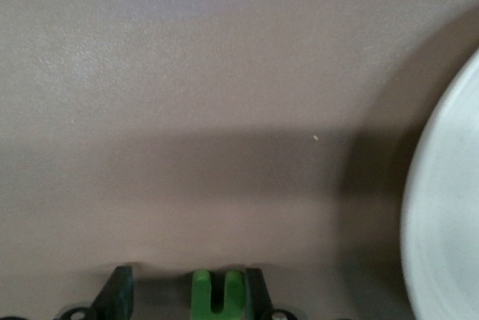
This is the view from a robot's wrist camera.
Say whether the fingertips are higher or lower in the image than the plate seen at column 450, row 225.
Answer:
lower
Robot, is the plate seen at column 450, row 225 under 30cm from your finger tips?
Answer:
yes
